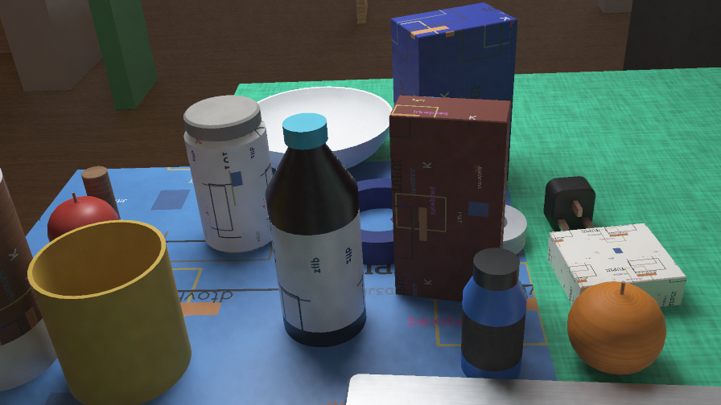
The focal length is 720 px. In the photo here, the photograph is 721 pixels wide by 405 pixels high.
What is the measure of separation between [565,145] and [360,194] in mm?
258

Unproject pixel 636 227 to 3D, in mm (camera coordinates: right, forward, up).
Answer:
(233, 608, -21)

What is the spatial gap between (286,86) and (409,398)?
603 millimetres

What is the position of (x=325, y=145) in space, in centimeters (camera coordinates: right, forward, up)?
(-2.4, 49.0, 3.9)

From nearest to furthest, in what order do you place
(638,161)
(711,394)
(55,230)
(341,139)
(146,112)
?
(711,394) → (55,230) → (638,161) → (341,139) → (146,112)

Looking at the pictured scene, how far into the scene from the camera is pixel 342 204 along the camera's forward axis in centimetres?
49.0

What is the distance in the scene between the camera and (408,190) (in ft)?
1.764

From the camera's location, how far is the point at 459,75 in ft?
2.159

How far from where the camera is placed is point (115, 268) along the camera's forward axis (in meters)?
0.547

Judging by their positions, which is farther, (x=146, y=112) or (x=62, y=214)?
(x=146, y=112)

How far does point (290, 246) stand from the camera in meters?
0.501

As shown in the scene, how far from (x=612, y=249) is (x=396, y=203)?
0.185 m

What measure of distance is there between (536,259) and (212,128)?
0.976 feet

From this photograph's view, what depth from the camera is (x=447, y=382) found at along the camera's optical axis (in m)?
0.492

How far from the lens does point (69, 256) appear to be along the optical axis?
52.2 centimetres

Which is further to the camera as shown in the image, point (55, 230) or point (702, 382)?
point (55, 230)

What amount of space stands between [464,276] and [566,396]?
127 millimetres

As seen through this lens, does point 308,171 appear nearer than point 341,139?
Yes

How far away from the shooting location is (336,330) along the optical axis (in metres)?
0.539

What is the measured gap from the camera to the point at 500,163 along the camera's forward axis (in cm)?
50.7

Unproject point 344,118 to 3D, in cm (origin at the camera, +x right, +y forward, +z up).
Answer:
(-1.9, 84.9, 9.9)

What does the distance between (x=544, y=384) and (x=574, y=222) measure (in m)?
0.210

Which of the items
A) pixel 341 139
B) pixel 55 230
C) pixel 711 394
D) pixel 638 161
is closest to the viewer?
pixel 711 394
